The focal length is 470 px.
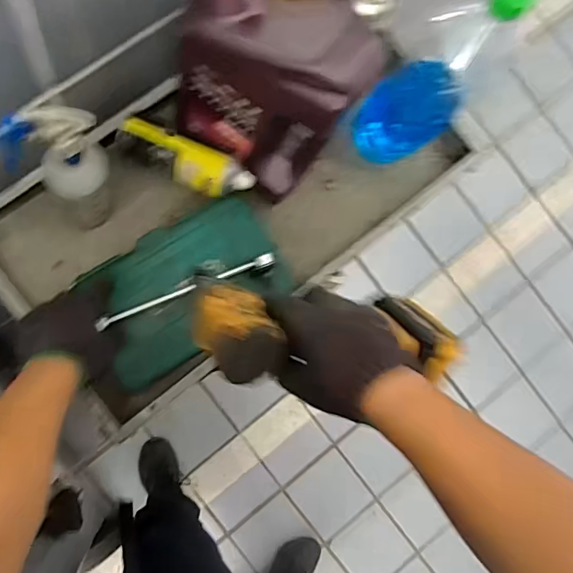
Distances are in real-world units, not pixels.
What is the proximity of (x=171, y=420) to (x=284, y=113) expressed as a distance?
3.164 feet

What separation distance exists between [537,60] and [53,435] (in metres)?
1.918

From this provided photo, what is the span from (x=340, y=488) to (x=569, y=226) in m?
1.179

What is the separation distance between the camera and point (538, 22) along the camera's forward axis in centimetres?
194.4

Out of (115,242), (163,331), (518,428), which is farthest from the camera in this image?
(518,428)

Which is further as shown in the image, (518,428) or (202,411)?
(518,428)

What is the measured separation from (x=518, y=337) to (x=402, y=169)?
39.81 inches

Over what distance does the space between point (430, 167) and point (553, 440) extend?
3.608ft

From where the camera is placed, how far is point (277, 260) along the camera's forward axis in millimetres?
661

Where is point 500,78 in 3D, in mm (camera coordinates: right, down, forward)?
(680, -657, 1858)

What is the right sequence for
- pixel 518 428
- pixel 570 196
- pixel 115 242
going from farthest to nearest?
pixel 570 196, pixel 518 428, pixel 115 242

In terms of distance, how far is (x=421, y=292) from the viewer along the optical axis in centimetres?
159.4

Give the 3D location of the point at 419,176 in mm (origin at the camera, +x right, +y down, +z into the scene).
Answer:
(211, -172, 889)

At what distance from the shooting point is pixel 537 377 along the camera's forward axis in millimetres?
1659

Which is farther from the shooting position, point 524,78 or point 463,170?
point 524,78

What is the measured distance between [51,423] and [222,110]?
0.421 m

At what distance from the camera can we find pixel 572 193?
1.839 m

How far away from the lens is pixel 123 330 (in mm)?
593

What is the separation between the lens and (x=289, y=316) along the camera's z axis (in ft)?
1.420

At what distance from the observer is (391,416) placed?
38.6 centimetres

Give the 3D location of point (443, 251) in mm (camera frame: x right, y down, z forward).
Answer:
(464, -87, 1603)

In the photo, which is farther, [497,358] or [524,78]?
[524,78]

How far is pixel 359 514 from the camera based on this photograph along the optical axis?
137.6 cm
